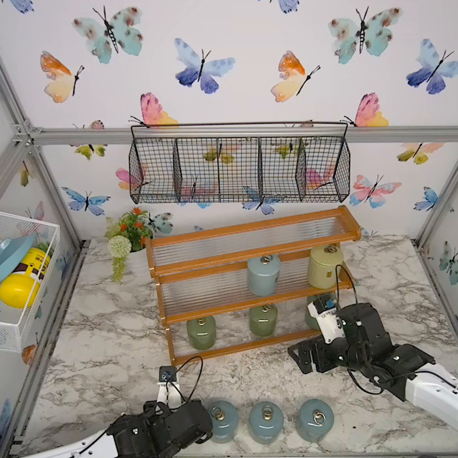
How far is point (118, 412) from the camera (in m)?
0.877
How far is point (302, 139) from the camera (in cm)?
94.1
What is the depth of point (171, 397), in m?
0.722
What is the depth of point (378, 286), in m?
1.122
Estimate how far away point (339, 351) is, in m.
0.700
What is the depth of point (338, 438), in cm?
83.6
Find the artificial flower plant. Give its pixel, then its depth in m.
(129, 231), 1.053 m
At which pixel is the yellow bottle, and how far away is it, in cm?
(20, 290), 71.0 cm
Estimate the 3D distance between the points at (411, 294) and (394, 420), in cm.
40.5
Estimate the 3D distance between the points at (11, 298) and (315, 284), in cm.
67.6
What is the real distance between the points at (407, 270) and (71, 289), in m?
1.061
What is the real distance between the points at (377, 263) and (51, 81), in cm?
104.4
